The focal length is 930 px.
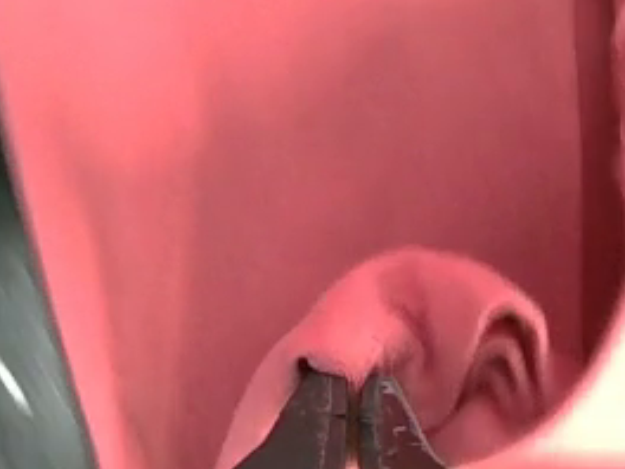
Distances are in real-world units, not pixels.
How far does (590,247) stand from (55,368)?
135 millimetres

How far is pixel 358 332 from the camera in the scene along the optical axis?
14.9 cm

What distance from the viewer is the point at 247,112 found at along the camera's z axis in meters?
0.202

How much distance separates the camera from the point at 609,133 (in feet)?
0.758

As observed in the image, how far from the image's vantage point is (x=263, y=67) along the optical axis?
0.201m

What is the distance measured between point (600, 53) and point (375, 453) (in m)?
0.157

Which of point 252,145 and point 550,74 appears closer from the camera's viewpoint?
point 252,145

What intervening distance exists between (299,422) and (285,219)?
0.329ft

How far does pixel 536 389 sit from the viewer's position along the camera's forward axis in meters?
0.193

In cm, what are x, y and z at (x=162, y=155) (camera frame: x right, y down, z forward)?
(-3.1, -1.7, 19.8)

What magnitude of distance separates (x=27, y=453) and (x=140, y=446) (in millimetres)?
25

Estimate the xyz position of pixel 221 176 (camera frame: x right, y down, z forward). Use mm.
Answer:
(-19, -12, 203)

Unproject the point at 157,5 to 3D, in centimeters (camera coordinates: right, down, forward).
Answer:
(-3.1, -4.6, 19.0)

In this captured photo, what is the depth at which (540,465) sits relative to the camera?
0.186 metres

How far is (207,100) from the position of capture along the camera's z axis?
198 mm

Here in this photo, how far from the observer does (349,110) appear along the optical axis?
0.210 m

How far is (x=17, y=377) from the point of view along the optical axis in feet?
0.674

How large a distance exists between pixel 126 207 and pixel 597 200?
4.62 inches

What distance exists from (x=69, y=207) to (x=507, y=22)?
10.9 cm
